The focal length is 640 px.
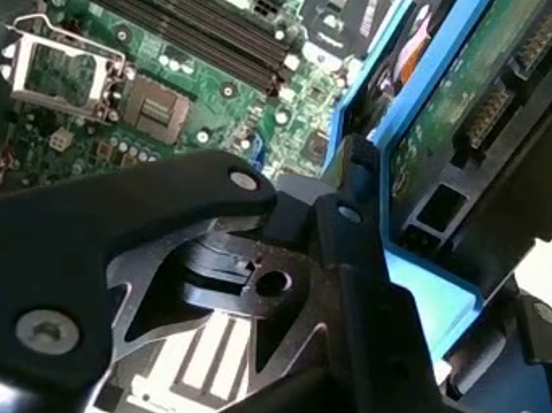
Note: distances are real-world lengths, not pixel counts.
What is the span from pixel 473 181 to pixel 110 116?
1.250 feet

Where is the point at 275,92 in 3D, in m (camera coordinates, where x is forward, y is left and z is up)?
(0.431, -0.001, 0.075)

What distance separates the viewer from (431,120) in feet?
0.454

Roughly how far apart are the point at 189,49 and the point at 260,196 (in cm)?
33.2

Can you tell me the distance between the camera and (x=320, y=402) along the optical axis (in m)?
0.079

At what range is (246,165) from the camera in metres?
0.118

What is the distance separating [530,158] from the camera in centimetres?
11.2

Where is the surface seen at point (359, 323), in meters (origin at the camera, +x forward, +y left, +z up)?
(0.085, -0.011, -0.016)

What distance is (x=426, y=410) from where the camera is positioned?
0.075 metres

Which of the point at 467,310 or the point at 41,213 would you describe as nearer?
the point at 41,213

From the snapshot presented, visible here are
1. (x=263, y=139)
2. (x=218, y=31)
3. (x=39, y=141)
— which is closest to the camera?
(x=218, y=31)

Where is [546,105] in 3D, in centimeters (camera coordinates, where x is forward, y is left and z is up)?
(10.8, -4.7, 1.8)

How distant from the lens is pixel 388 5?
38.8 centimetres

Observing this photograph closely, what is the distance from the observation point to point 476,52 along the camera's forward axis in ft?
0.421

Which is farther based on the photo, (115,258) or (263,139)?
(263,139)

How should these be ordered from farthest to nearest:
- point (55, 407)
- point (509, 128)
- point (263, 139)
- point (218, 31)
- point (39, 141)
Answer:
point (39, 141) → point (263, 139) → point (218, 31) → point (509, 128) → point (55, 407)

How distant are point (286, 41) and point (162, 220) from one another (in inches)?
13.32

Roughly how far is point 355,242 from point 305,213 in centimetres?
1.3

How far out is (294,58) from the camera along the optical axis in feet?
1.358

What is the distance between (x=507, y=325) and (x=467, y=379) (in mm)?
14

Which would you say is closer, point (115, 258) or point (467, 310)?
point (115, 258)

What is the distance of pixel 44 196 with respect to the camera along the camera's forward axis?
89mm

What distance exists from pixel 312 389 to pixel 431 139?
7.0cm
